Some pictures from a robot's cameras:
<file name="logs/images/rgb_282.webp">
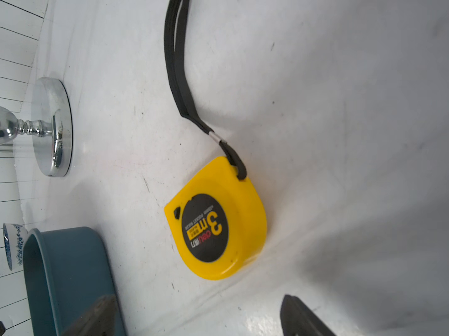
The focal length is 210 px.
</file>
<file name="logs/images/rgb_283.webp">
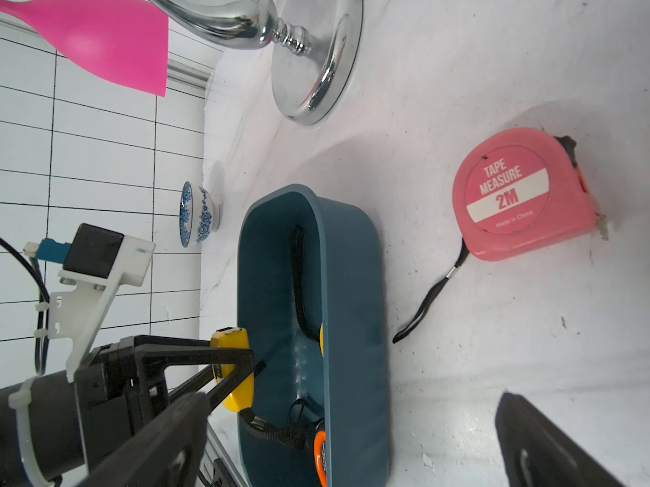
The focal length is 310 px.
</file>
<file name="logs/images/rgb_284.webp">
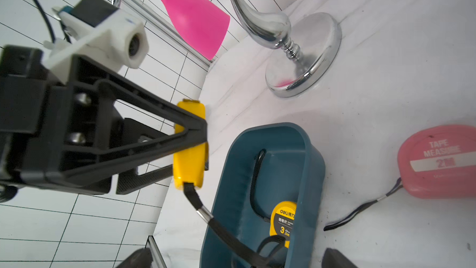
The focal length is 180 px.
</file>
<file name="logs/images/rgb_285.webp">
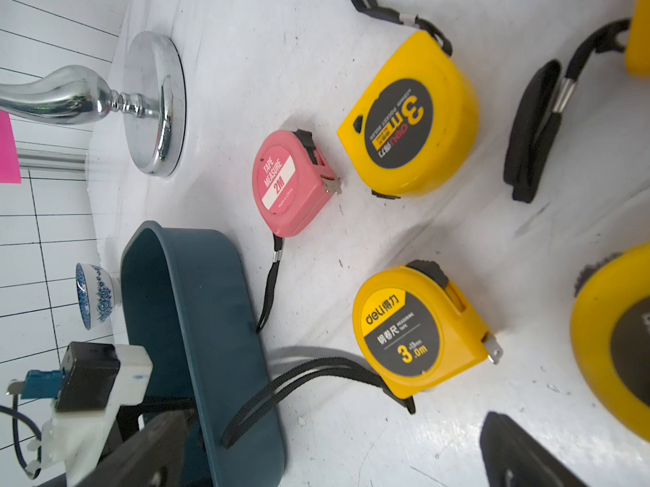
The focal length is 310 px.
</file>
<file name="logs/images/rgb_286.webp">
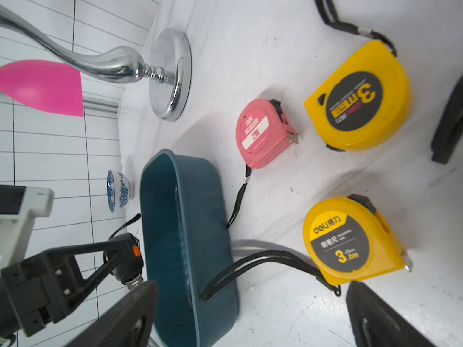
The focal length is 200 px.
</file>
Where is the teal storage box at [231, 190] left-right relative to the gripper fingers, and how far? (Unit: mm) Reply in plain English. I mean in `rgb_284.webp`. Measured sideways from the fingers, the position of the teal storage box at [231, 190] is 13 mm to the left.
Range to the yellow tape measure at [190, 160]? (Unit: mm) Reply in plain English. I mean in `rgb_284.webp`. The yellow tape measure at [190, 160] appears at a camera distance of 130 mm.
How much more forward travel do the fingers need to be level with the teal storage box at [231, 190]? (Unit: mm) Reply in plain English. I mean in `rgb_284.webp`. The fingertips would draw even with the teal storage box at [231, 190] after a forward move of 199 mm.
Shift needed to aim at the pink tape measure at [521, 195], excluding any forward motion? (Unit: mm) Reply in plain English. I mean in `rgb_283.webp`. Getting the TCP in line with the pink tape measure at [521, 195] takes 80 mm to the right and 39 mm up.
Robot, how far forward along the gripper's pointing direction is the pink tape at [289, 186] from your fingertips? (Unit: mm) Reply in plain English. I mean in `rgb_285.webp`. The forward distance from the fingertips along the gripper's pointing direction to the pink tape at [289, 186] is 132 mm.
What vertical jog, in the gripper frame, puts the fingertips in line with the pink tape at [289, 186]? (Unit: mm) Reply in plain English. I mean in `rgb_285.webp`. Viewed through the wrist-mounted camera, the pink tape at [289, 186] is displaced vertically from the gripper's boresight by 34 mm up.
